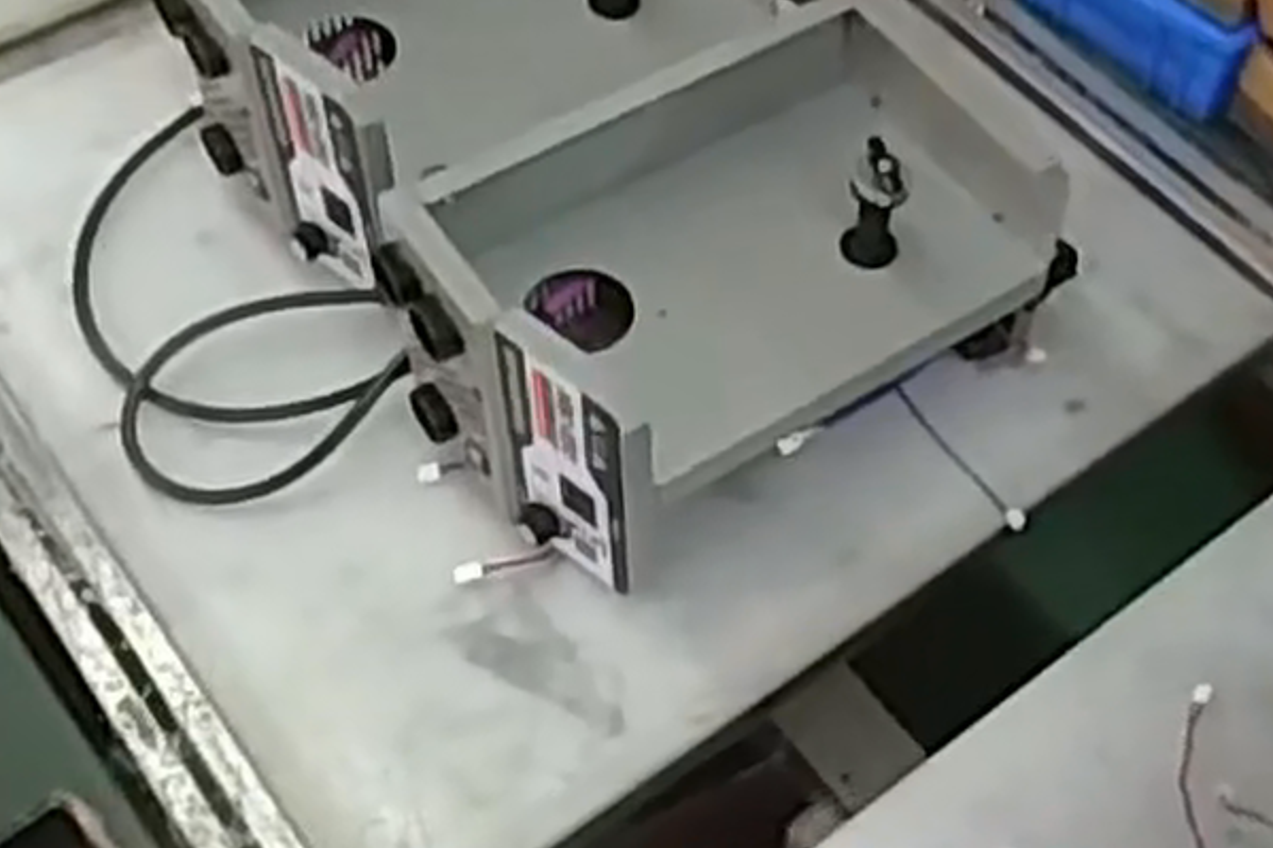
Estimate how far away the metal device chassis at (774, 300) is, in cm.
83.2
